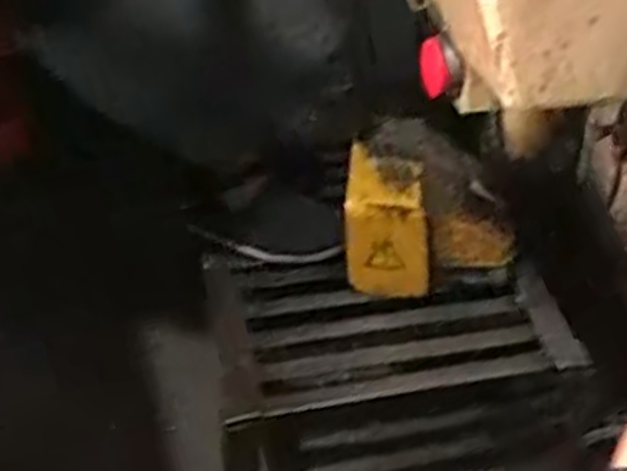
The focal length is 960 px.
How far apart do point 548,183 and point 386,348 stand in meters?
0.387

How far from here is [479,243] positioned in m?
1.282

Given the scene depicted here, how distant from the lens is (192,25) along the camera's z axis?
48.50 inches

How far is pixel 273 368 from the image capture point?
1.190m

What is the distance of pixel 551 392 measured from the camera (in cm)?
136.0

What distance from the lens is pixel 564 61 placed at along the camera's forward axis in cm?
89.1

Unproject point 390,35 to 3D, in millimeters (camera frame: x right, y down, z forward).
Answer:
(118, -304, 1468)

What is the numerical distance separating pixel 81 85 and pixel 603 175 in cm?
74.8

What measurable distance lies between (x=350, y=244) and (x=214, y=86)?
0.982ft

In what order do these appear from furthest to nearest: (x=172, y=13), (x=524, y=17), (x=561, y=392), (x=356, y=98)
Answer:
(x=356, y=98) → (x=561, y=392) → (x=172, y=13) → (x=524, y=17)

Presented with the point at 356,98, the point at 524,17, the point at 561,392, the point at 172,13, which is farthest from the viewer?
the point at 356,98

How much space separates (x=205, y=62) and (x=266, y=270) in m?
0.291

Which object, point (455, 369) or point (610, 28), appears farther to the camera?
point (455, 369)

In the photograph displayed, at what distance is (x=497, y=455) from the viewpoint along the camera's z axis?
53.86 inches

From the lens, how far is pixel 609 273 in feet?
4.700

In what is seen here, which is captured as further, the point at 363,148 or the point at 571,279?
the point at 571,279

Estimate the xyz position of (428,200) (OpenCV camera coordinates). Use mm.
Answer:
(151, -46, 1264)

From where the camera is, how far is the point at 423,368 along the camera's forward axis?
1.212 m

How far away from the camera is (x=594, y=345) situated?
1398 millimetres

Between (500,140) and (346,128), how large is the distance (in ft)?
0.846

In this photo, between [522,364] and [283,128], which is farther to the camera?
[283,128]

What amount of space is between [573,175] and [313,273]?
0.424 m
